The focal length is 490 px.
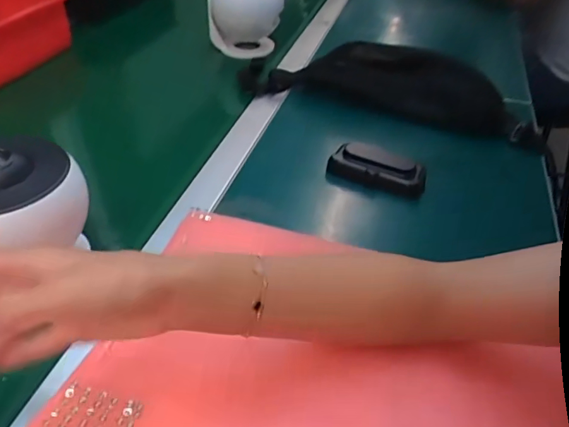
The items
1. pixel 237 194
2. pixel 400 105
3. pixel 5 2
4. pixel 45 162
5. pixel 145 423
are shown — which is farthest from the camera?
pixel 5 2

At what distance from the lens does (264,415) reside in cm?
32.9

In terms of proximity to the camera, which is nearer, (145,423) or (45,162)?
(145,423)

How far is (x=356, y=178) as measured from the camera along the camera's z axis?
54.6cm

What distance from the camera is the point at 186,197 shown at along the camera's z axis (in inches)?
19.92

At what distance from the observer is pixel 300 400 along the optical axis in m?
0.34

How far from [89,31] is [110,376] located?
0.76 metres

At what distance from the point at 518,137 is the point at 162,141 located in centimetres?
77.7

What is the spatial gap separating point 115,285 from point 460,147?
1.538ft

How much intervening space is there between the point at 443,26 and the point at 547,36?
0.658 ft

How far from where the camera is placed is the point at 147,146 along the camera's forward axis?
1.13 m

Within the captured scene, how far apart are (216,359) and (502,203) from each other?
0.39m

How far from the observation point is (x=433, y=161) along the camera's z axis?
0.58 m

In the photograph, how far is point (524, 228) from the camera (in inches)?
22.80

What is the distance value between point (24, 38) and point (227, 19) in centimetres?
29.0

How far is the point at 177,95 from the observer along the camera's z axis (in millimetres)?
1009

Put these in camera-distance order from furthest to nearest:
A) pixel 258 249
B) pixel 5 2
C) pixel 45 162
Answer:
pixel 5 2
pixel 258 249
pixel 45 162

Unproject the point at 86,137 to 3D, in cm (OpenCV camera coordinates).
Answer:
(-42.1, -16.2, 105.1)

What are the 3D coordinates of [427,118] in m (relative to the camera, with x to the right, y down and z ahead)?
(0.181, -0.121, 0.626)

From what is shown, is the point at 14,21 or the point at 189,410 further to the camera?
the point at 14,21

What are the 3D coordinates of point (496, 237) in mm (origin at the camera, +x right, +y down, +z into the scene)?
(251, 28, 583)

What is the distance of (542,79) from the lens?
41.24 inches

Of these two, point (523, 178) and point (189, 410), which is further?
point (523, 178)
